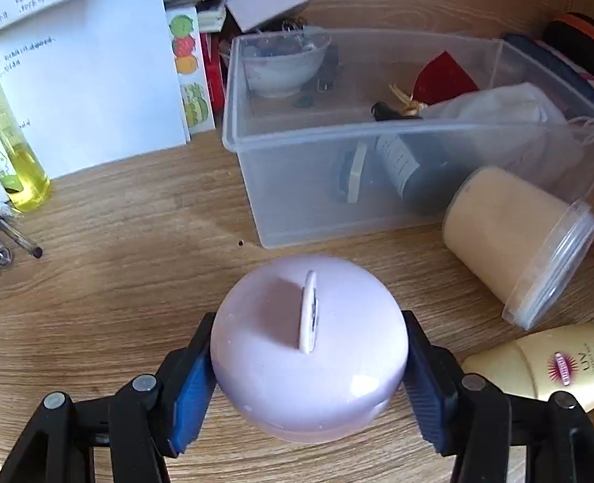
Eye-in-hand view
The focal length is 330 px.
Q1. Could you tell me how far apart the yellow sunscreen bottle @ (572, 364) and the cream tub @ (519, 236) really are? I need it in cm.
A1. 6.5 centimeters

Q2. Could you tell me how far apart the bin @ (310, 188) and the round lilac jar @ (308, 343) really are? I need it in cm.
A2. 8.6 centimeters

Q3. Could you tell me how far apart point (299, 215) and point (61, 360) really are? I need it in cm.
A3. 15.5 centimeters

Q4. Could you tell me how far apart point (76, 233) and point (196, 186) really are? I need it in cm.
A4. 9.6 centimeters

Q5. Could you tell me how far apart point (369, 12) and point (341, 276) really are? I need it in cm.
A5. 35.2 centimeters

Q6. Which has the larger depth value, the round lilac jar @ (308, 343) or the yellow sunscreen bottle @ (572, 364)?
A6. the yellow sunscreen bottle

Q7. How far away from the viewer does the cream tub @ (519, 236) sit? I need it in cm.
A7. 11.7 centimeters

